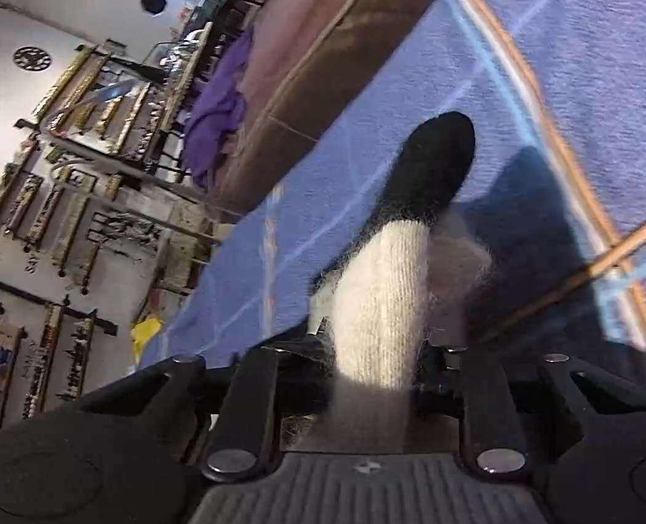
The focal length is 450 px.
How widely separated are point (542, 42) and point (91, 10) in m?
5.322

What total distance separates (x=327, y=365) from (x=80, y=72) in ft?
16.280

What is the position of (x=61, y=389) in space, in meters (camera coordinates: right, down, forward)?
(-1.561, 0.787, 2.344)

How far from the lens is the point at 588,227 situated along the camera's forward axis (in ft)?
0.575

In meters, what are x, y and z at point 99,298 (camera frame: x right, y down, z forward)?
(-1.516, 0.275, 2.857)

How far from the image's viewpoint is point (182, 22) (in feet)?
13.487

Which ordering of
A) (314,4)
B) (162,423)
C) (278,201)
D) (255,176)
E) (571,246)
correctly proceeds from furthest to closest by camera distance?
(255,176) > (314,4) > (278,201) > (571,246) > (162,423)

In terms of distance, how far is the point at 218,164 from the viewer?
3.203ft

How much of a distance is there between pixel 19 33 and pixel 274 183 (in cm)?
483.6

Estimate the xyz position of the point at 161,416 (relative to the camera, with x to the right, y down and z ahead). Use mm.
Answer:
(-27, 26, 71)

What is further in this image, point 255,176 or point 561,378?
point 255,176

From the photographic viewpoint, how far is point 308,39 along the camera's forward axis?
751 millimetres

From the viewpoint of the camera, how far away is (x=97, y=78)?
404.2 centimetres

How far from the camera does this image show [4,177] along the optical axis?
2.844 metres

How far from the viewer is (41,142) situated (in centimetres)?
325.6

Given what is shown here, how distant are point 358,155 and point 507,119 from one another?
163 millimetres

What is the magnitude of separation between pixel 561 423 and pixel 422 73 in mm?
308

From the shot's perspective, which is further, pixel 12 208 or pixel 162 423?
pixel 12 208

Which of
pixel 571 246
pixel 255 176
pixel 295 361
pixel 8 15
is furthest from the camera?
pixel 8 15

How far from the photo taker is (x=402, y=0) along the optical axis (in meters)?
0.656

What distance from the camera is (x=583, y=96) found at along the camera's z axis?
0.617 feet

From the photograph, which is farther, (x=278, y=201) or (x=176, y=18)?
(x=176, y=18)

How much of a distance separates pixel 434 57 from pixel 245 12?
148.72 inches
